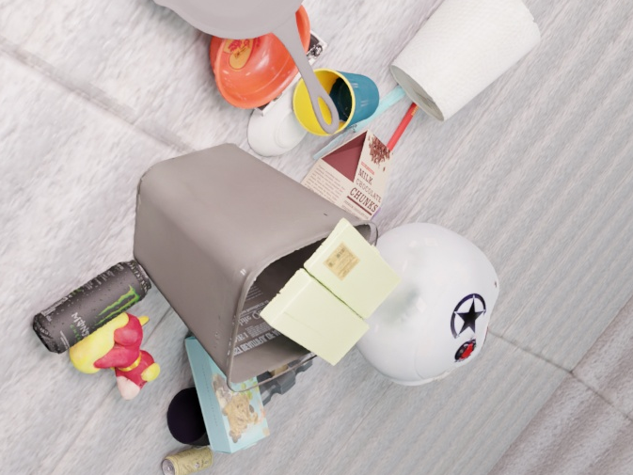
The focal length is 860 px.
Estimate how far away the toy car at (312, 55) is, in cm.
100.2
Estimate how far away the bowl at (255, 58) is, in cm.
93.1
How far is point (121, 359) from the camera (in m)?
1.048
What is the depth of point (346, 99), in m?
1.018
